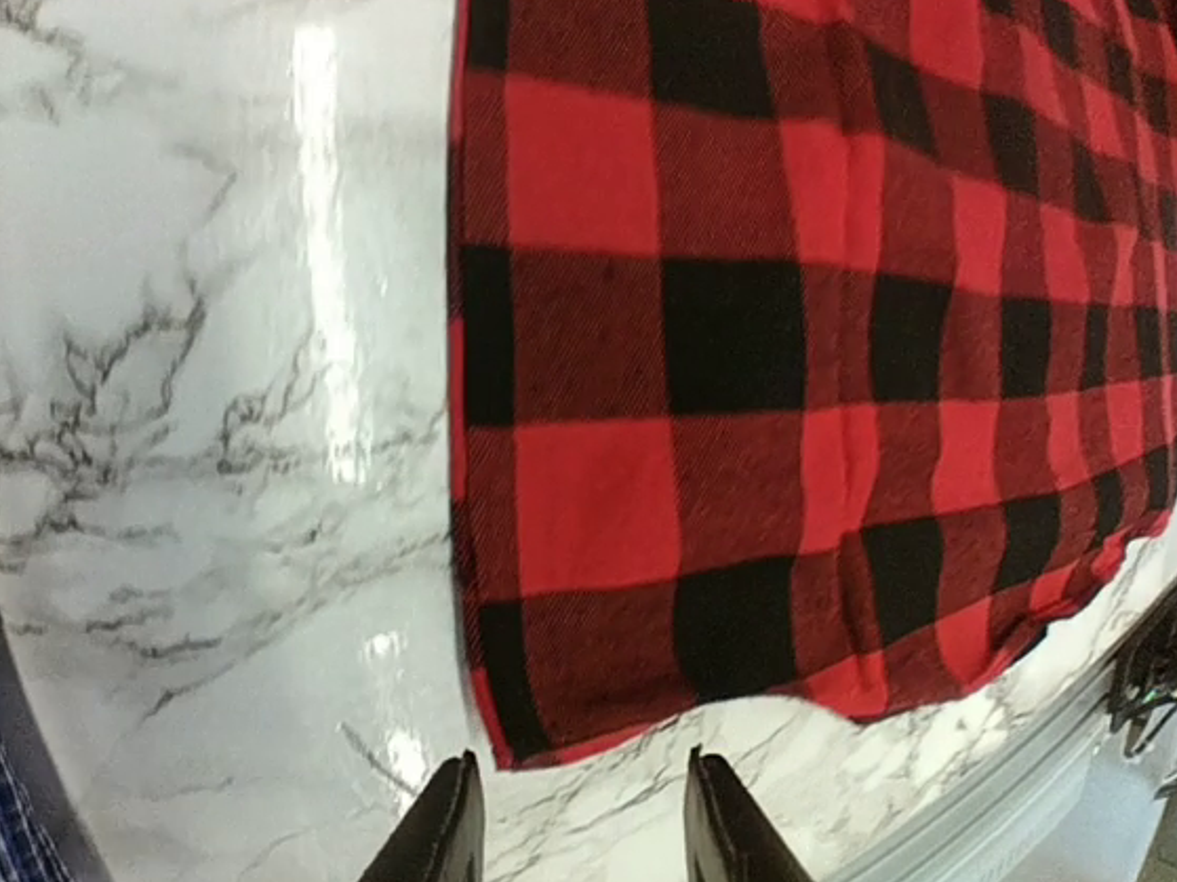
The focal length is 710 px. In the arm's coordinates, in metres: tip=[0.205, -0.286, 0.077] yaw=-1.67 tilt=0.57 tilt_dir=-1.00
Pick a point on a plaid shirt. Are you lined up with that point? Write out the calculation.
Plaid shirt: pixel (820, 257)
Where the gripper would land: (447, 633)
Gap right in the picture ≈ 0.101 m
Gap up in the picture ≈ 0.087 m
Picture right, in the arm's axes = (cos(yaw), sin(yaw)) = (cos(-1.67), sin(-1.67)) = (-0.099, -0.995)
Picture up, in the arm's axes = (-sin(yaw), cos(yaw)) = (0.995, -0.099)
Move = gap right · picture right + gap up · picture up = 0.101 · (-0.099, -0.995) + 0.087 · (0.995, -0.099) = (0.077, -0.109) m
New position = tip + move = (0.205, -0.286) + (0.077, -0.109) = (0.282, -0.395) m
Length of the move = √(0.077² + (-0.109)²) = 0.133 m
Lined up (within 0.02 m)? 0.133 ≥ 0.02, so no
